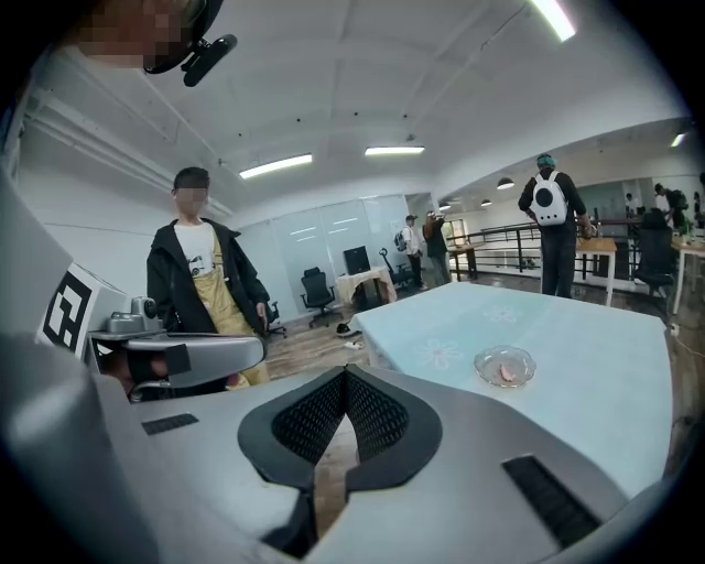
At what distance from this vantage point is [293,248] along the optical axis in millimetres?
3427

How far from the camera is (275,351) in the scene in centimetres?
222.2

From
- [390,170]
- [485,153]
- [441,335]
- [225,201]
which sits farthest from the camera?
[390,170]

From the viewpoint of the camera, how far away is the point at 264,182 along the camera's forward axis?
3.138 meters

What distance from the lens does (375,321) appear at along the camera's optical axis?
82.2cm

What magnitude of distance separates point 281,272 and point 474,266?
13.731ft

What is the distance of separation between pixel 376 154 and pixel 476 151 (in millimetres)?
2224

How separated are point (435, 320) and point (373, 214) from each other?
3.528 m

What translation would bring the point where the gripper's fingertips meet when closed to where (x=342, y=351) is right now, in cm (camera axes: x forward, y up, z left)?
(178.5, -80.1, 11.0)

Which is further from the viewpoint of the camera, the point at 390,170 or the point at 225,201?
the point at 390,170

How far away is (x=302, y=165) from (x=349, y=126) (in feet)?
4.487

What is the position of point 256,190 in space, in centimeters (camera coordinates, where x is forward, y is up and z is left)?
(312.3, 200.3, 211.6)

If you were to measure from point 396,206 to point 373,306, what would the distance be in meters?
2.527

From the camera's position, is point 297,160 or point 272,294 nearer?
point 297,160

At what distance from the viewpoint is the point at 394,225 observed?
3.866 m

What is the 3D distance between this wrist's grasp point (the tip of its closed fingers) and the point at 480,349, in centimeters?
51.1

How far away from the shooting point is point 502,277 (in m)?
2.708

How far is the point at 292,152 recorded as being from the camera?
2.776 m

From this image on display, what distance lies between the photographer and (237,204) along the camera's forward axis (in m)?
3.075

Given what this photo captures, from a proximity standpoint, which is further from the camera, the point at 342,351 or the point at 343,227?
the point at 343,227

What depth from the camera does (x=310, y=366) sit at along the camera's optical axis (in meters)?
1.734

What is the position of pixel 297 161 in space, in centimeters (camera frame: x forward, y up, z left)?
(226.5, 190.8, 86.2)

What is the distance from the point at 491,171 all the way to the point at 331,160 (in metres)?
3.422

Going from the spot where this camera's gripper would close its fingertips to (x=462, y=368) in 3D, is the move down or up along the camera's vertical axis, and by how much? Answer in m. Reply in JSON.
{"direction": "down", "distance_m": 0.182}

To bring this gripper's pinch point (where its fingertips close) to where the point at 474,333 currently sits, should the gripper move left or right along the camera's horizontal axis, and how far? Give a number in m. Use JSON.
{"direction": "right", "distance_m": 0.429}

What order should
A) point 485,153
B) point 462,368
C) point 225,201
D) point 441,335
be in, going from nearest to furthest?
point 462,368
point 441,335
point 485,153
point 225,201

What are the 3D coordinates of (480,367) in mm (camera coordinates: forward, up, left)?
(325, -216, -320)
